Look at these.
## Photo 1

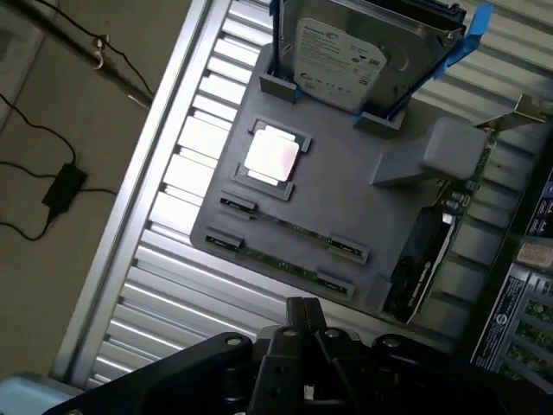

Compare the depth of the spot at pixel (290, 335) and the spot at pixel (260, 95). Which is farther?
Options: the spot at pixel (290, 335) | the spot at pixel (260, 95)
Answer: the spot at pixel (260, 95)
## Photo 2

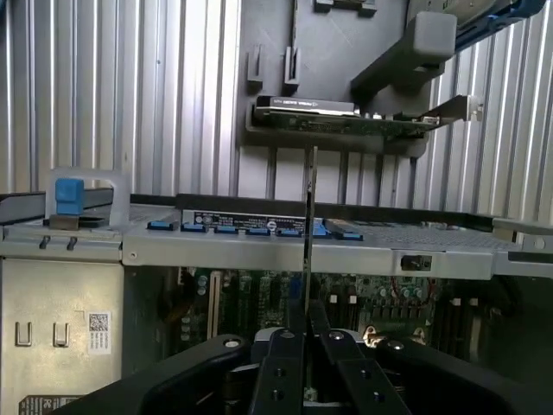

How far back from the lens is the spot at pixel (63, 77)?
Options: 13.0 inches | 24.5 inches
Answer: 13.0 inches
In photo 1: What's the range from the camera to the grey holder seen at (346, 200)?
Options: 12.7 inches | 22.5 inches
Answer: 12.7 inches
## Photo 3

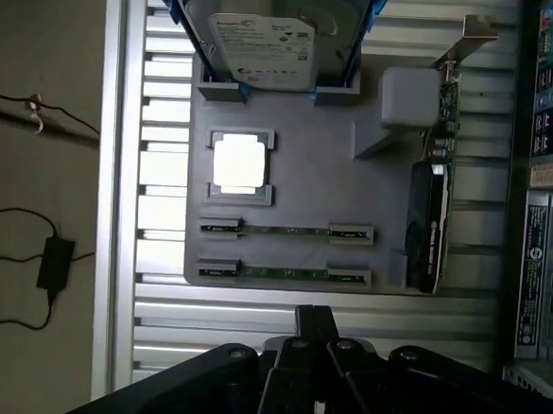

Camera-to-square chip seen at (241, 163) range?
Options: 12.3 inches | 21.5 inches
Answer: 12.3 inches
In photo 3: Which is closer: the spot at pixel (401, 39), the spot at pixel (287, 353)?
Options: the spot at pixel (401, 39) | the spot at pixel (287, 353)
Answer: the spot at pixel (287, 353)
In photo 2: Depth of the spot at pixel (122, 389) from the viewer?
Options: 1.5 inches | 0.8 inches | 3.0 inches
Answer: 3.0 inches
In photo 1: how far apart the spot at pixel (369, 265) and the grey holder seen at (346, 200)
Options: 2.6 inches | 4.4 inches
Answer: 2.6 inches
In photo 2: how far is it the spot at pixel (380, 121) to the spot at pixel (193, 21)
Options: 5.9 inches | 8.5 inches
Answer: 8.5 inches
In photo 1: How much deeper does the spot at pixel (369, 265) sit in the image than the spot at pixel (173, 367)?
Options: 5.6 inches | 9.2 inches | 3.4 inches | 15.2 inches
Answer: 9.2 inches
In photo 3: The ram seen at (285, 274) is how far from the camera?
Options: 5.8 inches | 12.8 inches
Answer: 12.8 inches
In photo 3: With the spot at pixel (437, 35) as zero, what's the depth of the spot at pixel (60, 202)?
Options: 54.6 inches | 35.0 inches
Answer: 35.0 inches
